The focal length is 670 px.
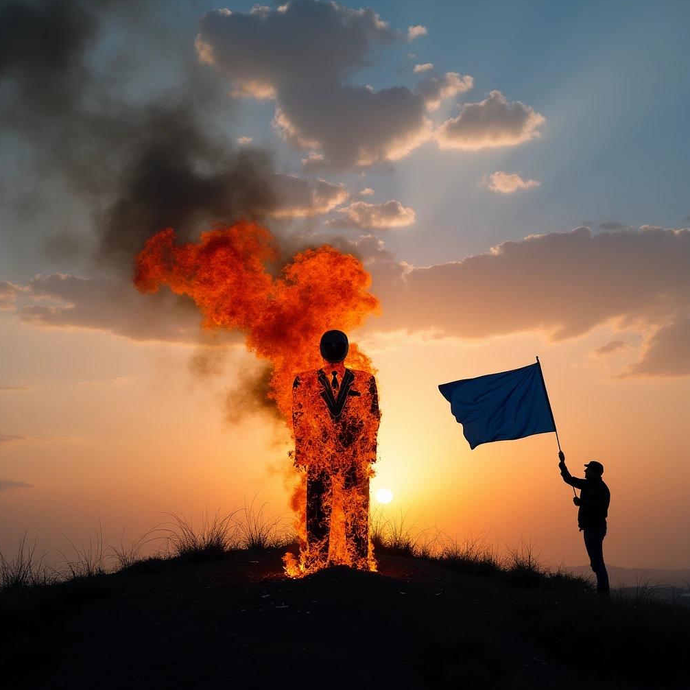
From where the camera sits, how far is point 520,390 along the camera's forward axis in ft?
38.4

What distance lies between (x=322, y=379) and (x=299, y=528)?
293 centimetres

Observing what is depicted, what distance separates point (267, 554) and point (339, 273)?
6.21m

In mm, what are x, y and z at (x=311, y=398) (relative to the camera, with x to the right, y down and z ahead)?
(-581, 909, 11391)

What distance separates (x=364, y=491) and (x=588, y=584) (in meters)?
5.01

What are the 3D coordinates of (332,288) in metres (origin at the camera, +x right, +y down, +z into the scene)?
(-0.26, -1.17, 13.78)

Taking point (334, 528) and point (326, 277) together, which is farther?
point (326, 277)

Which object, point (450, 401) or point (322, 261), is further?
point (322, 261)

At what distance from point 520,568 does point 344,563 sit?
158 inches

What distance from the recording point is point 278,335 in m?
14.0

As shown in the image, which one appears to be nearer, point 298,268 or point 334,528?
point 334,528

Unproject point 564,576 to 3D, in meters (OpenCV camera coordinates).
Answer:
(4.36, 4.60, 13.20)

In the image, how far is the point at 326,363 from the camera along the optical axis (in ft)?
37.9

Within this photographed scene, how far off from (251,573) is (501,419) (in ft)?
17.5

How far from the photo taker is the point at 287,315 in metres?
14.1

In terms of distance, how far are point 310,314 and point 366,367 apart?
1816mm

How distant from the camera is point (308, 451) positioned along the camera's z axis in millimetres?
11498

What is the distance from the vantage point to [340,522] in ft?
37.9

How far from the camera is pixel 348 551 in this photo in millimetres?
11555

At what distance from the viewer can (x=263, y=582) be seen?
1111 centimetres

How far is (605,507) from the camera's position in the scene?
456 inches
